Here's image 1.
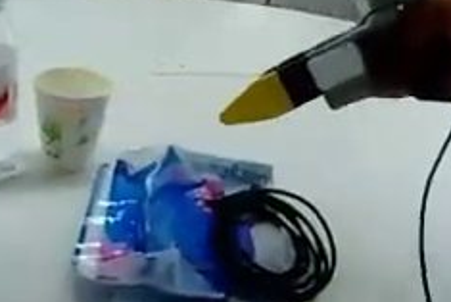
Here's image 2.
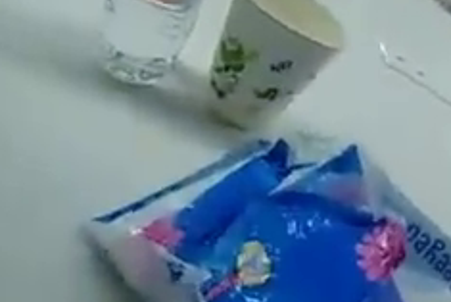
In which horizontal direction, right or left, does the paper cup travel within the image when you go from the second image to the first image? left
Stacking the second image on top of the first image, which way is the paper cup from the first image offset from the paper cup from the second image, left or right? left
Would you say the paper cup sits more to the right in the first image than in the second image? no
